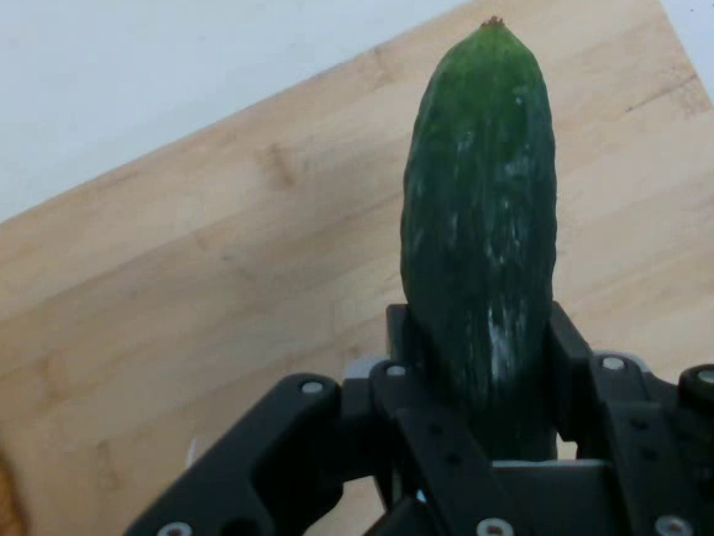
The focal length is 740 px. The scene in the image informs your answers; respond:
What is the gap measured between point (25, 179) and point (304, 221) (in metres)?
0.14

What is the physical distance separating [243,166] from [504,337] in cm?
20.8

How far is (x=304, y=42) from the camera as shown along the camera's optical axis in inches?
13.84

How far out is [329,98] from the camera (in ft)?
1.12

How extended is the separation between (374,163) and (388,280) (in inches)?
2.12

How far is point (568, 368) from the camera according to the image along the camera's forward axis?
0.16 metres

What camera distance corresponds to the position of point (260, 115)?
346 millimetres

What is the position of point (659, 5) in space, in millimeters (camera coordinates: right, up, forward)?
(133, 116, 330)

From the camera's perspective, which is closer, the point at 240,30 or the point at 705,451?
the point at 705,451

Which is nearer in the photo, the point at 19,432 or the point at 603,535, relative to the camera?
the point at 603,535

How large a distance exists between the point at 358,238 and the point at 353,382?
0.18 metres

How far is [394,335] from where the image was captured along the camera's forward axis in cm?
17.5

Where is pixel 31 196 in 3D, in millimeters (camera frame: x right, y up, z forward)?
(-156, 34, 360)

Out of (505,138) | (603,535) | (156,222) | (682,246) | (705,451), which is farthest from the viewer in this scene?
(156,222)

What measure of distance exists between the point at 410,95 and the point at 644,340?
0.15m

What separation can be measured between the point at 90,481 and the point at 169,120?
0.17 metres

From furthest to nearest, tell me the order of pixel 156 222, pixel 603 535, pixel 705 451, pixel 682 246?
1. pixel 156 222
2. pixel 682 246
3. pixel 705 451
4. pixel 603 535

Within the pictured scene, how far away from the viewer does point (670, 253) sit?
0.32m

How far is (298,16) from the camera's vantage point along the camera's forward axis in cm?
35.3

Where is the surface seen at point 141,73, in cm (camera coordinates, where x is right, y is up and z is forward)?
(-10.3, 9.3, 35.9)

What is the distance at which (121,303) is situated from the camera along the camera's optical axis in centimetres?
34.8

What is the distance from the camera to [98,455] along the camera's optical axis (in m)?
0.34

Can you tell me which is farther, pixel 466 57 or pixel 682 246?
pixel 682 246
